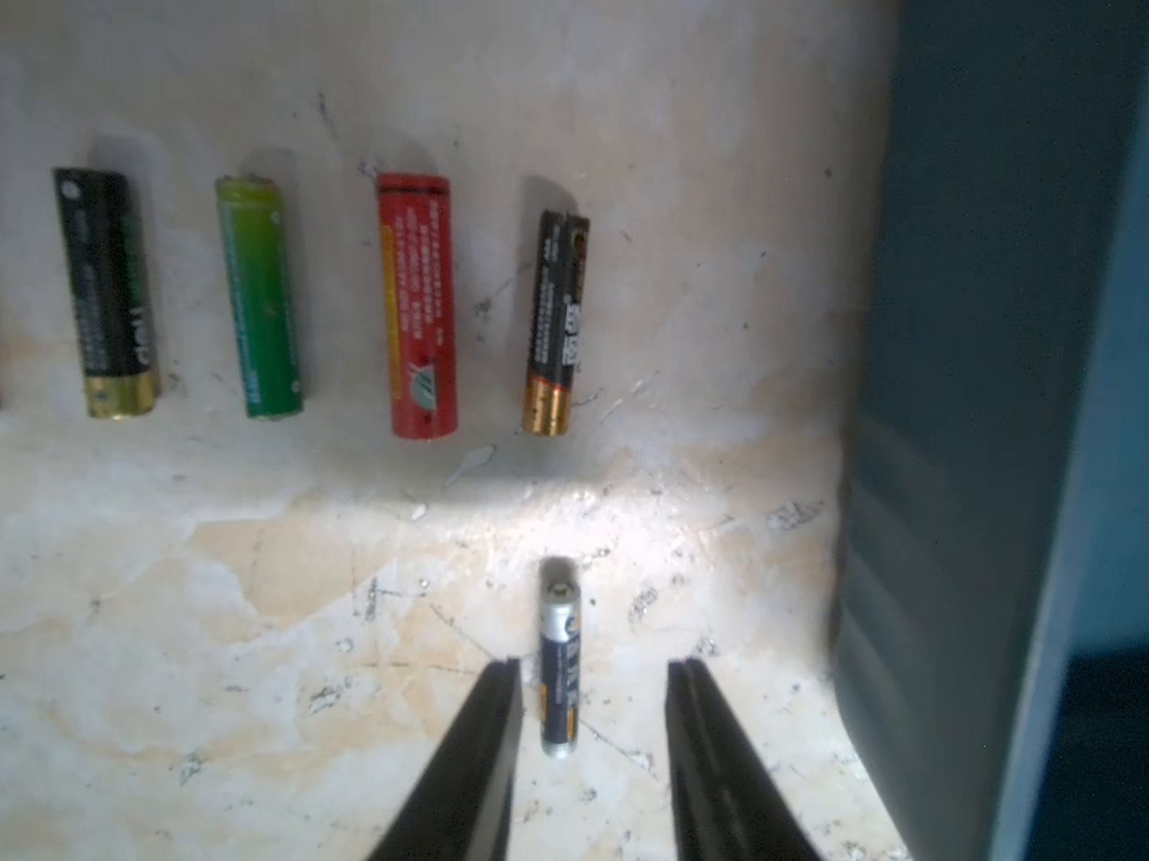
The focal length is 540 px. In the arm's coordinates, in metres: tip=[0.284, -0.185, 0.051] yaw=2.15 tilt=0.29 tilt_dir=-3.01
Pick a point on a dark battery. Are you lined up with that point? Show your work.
Dark battery: at (560, 594)
Spot straight below the gripper: (588, 564)
Offset right in the picture ≈ -0.007 m
Offset up in the picture ≈ -0.003 m
Picture right, in the arm's axes = (cos(yaw), sin(yaw)) = (cos(2.15), sin(2.15)) = (-0.547, 0.837)
Picture up, in the arm's axes = (-sin(yaw), cos(yaw)) = (-0.837, -0.547)
Move = offset right × picture right + offset up × picture up = -0.007 × (-0.547, 0.837) + (-0.003) × (-0.837, -0.547) = (0.006, -0.004) m
Target = tip + move = (0.284, -0.185) + (0.006, -0.004) = (0.290, -0.189) m
Distance to move = √(0.006² + (-0.004)²) = 0.007 m
Lined up (within 0.02 m)? 0.007 < 0.02, so yes
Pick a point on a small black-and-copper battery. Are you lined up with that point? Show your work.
Small black-and-copper battery: at (565, 228)
Spot straight below the gripper: (588, 564)
Offset right in the picture ≈ -0.005 m
Offset up in the picture ≈ 0.073 m
Picture right, in the arm's axes = (cos(yaw), sin(yaw)) = (cos(2.15), sin(2.15)) = (-0.547, 0.837)
Picture up, in the arm's axes = (-sin(yaw), cos(yaw)) = (-0.837, -0.547)
Move = offset right × picture right + offset up × picture up = -0.005 × (-0.547, 0.837) + 0.073 × (-0.837, -0.547) = (-0.058, -0.044) m
Target = tip + move = (0.284, -0.185) + (-0.058, -0.044) = (0.226, -0.229) m
Distance to move = √((-0.058)² + (-0.044)²) = 0.073 m
Lined up (within 0.02 m)? 0.073 ≥ 0.02, so no
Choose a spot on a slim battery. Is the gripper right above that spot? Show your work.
Slim battery: at (248, 195)
Spot straight below the gripper: (588, 564)
Offset right in the picture ≈ -0.061 m
Offset up in the picture ≈ 0.080 m
Picture right, in the arm's axes = (cos(yaw), sin(yaw)) = (cos(2.15), sin(2.15)) = (-0.547, 0.837)
Picture up, in the arm's axes = (-sin(yaw), cos(yaw)) = (-0.837, -0.547)
Move = offset right × picture right + offset up × picture up = -0.061 × (-0.547, 0.837) + 0.080 × (-0.837, -0.547) = (-0.034, -0.095) m
Target = tip + move = (0.284, -0.185) + (-0.034, -0.095) = (0.250, -0.280) m
Distance to move = √((-0.034)² + (-0.095)²) = 0.101 m
Lined up (within 0.02 m)? 0.101 ≥ 0.02, so no
